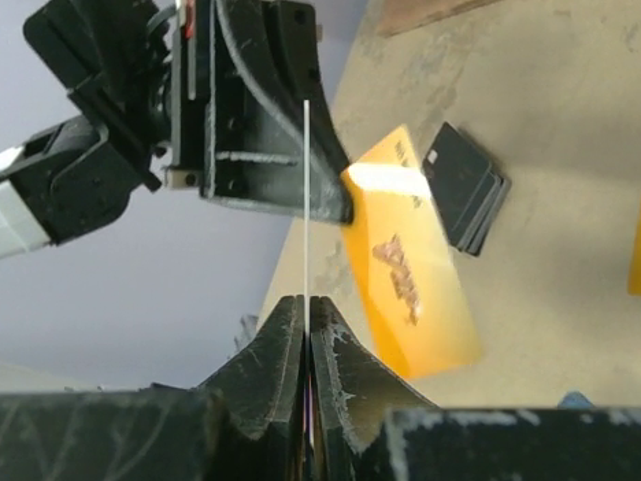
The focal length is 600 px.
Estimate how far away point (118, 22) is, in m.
0.326
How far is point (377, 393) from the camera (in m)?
0.082
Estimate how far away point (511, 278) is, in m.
0.354
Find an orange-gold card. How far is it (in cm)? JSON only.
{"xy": [423, 333], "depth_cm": 20.9}
